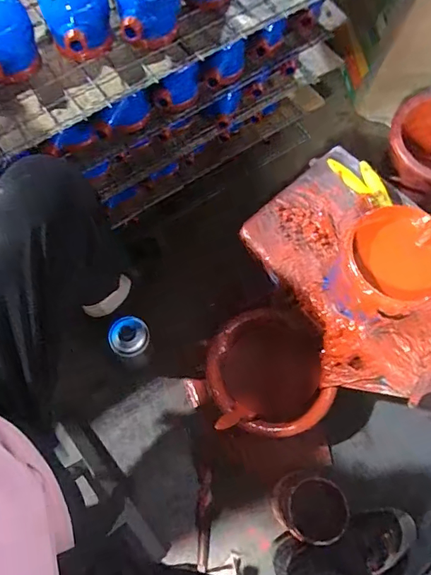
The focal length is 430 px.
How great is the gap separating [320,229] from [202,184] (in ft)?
1.127

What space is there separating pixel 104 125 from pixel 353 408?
64.2cm

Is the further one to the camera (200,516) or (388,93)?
(388,93)

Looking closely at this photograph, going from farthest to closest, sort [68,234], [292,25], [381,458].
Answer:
[381,458]
[292,25]
[68,234]

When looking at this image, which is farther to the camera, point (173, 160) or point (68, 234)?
point (173, 160)

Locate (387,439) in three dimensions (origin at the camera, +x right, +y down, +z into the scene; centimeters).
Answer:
(31.8, 28.5, 79.8)

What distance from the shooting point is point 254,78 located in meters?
0.744

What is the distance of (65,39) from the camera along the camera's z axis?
1.789 ft

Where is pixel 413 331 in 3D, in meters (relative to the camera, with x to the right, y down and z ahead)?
(0.311, 0.072, 0.686)

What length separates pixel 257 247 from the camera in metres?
0.728

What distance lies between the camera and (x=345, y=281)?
614mm

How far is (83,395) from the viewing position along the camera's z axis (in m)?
0.786

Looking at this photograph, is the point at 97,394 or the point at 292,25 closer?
the point at 292,25

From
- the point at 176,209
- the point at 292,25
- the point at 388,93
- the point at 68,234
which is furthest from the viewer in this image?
the point at 388,93

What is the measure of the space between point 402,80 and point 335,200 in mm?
467

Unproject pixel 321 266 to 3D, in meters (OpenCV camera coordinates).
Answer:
(0.174, -0.032, 0.715)

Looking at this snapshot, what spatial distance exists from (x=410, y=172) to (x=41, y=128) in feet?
2.263

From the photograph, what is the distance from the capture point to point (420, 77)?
1007 mm

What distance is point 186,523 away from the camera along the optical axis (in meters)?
0.706

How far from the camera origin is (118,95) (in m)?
0.568

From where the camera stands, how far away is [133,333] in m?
0.663

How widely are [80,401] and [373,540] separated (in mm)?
551

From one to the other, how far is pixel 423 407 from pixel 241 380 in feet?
1.136
